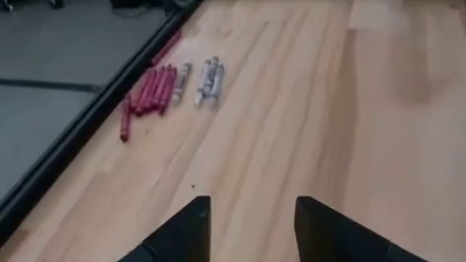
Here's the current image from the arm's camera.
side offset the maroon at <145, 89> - left 110 mm
